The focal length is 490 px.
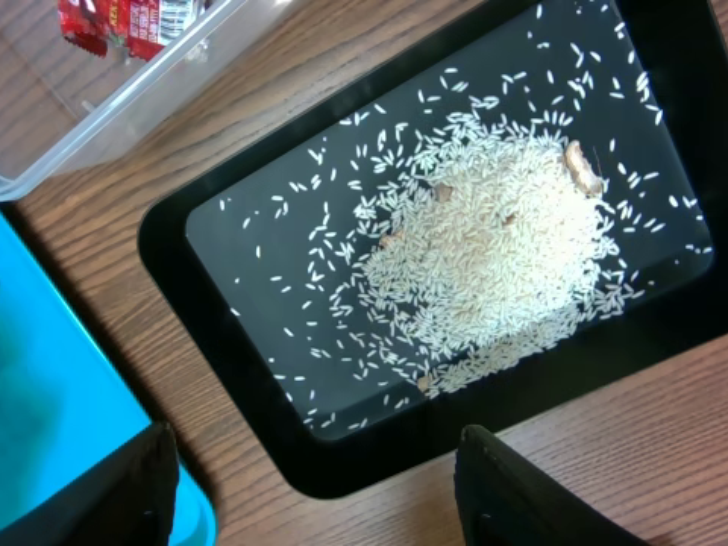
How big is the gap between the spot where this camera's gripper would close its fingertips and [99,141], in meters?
0.16

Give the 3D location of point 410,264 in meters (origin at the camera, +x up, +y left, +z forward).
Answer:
(0.005, -0.025, 0.279)

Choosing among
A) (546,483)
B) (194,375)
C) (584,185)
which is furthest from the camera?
(194,375)

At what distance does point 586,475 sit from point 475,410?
9.7 centimetres

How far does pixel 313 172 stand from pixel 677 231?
0.20 meters

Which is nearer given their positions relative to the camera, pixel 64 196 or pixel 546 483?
pixel 546 483

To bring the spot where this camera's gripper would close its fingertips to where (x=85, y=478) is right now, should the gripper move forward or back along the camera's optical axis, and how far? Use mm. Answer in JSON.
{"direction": "back", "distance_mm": 28}

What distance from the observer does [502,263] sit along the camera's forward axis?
0.28 metres

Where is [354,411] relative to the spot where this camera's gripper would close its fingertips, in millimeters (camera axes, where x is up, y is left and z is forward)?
(-51, -3, 210)

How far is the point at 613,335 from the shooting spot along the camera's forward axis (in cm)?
28.4

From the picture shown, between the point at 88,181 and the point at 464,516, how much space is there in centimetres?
26.8

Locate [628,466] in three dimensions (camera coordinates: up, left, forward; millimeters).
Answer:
(-119, -162, 319)

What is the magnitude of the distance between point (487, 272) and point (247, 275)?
13.5cm

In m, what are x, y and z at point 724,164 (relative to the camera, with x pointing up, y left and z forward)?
(0.053, -0.174, 0.256)

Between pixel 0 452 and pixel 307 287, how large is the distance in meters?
0.25

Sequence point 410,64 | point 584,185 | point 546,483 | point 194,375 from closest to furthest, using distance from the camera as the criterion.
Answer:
1. point 546,483
2. point 410,64
3. point 584,185
4. point 194,375

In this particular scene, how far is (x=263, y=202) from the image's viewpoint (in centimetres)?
27.0

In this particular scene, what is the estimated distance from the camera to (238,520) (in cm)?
32.8

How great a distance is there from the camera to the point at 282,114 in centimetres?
26.2

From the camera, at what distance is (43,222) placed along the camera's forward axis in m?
0.27

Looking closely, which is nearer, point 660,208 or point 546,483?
point 546,483

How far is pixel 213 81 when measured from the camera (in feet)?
0.84

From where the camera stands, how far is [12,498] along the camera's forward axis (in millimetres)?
321

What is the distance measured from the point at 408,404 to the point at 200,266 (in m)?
0.15

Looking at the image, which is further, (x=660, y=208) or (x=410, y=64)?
(x=660, y=208)

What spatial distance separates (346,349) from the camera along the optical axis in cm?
29.3

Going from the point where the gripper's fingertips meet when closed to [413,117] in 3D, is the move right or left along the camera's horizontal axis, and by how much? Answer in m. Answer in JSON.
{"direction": "right", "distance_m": 0.035}
